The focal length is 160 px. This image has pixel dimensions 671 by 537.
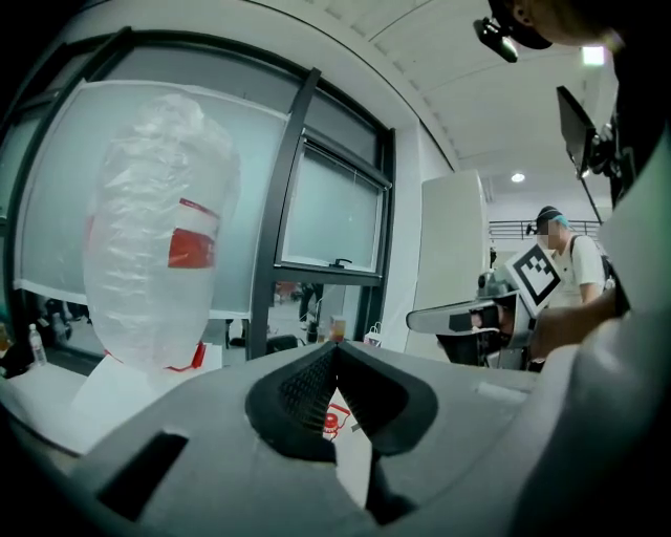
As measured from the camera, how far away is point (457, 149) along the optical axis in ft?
5.22

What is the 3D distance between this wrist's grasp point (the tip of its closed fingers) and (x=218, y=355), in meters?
0.41

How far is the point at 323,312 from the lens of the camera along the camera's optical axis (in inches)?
49.86

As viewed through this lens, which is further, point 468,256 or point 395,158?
point 395,158

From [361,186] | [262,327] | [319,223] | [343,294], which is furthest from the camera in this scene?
[343,294]

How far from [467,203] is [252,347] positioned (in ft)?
4.90

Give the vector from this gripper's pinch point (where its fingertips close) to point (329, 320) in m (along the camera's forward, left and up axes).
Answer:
(1.211, 0.052, -0.424)

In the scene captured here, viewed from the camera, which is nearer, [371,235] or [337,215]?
[337,215]

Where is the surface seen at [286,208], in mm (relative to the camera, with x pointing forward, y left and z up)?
(782, 251, 300)

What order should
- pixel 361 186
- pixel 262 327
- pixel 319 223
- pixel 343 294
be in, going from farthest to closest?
pixel 343 294 > pixel 361 186 > pixel 319 223 > pixel 262 327

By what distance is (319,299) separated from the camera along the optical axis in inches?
48.20

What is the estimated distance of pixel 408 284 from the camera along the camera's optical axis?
3.594ft

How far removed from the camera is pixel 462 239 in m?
0.82

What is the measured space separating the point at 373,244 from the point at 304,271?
2.190 feet

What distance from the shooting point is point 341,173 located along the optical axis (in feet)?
3.41

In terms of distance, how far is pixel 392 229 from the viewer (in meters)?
1.26

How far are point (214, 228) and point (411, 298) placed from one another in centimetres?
115.8

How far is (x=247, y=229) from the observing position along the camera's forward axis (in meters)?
0.72

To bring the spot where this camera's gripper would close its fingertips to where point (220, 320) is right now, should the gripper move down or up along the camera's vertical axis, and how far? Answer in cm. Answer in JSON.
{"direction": "down", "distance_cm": 24.8}

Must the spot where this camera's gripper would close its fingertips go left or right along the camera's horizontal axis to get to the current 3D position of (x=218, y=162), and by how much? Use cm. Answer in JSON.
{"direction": "left", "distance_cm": 20.0}

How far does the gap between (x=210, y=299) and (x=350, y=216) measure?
1009 millimetres

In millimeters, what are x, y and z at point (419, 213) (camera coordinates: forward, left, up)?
(1072, -639, 391)

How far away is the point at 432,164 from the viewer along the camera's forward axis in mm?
1268

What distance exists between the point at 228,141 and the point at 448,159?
99.39 inches

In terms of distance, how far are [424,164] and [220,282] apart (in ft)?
5.59

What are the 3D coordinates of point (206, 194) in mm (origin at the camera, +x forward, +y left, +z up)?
(202, 209, 115)

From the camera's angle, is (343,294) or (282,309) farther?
(343,294)
